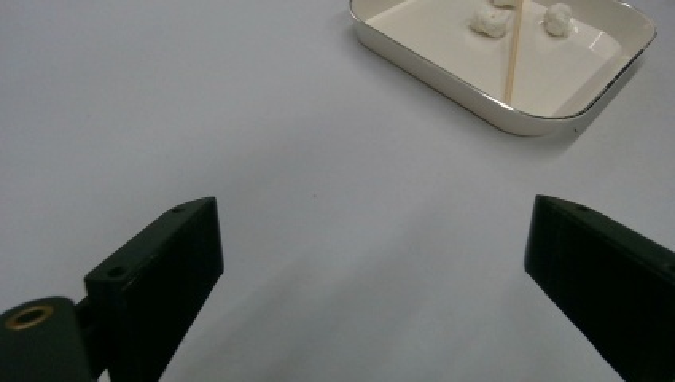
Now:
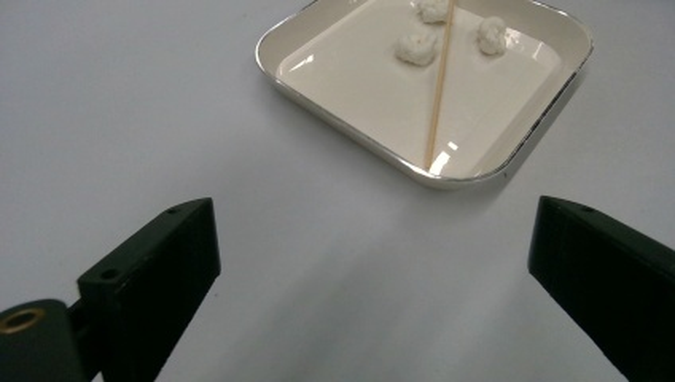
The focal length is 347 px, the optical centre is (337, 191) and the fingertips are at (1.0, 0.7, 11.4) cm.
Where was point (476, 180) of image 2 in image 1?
[558, 120]
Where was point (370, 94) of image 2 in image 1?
[449, 53]
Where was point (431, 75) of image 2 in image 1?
[503, 45]
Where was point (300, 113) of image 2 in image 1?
[383, 64]
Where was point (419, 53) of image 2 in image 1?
[495, 23]
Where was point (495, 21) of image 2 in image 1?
[562, 7]
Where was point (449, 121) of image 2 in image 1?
[523, 81]
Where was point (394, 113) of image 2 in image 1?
[472, 70]
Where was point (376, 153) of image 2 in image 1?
[456, 99]
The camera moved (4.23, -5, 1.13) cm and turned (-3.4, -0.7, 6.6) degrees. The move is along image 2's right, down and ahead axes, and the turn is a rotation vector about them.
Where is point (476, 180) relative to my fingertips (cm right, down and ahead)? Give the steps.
In image 1: (558, 120)
Lens distortion: small
Without the rotation = (558, 120) rotated by (3.4, 0.7, -6.6) degrees = (557, 72)
Parallax in y = 72 - 180 = -108 px
Pixels from centre = 72 - 191 = -119 px
Depth = (focal length * move down - pixels from centre * move ahead) / parallax = (347 * (-5) - (-119) * 1.13) / (-108) = (-1735 - (-134.47)) / (-108) = -1600.53 / (-108) = 14.8 cm
Right of the camera = (x - centre x) * depth / focal length = (476 - 337) * 14.8 / 347 = 5.9 cm
Down from the camera = (y - centre y) * depth / focal length = (180 - 191) * 14.8 / 347 = -0.5 cm
From the fingertips = (right, down, depth) - fingertips = (5.9, -0.5, 14.8) - (1.0, 0.7, 11.4) = (4.9, -1.2, 3.4) cm
Would closing now pinch that exact spot? no
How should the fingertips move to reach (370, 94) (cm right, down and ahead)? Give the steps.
In image 1: (449, 53)
Lens distortion: small
Without the rotation = (449, 53) rotated by (3.4, 0.7, -6.6) degrees = (438, 15)
Parallax in y = 15 - 94 = -79 px
Pixels from centre = 15 - 191 = -176 px
Depth = (focal length * move down - pixels from centre * move ahead) / parallax = (347 * (-5) - (-176) * 1.13) / (-79) = (-1735 - (-198.88)) / (-79) = -1536.12 / (-79) = 19.4 cm
Right of the camera = (x - centre x) * depth / focal length = (370 - 337) * 19.4 / 347 = 1.8 cm
Down from the camera = (y - centre y) * depth / focal length = (94 - 191) * 19.4 / 347 = -5.4 cm
From the fingertips = (right, down, depth) - fingertips = (1.8, -5.4, 19.4) - (1.0, 0.7, 11.4) = (0.8, -6.1, 8.0) cm
Would closing now pinch that exact spot? no
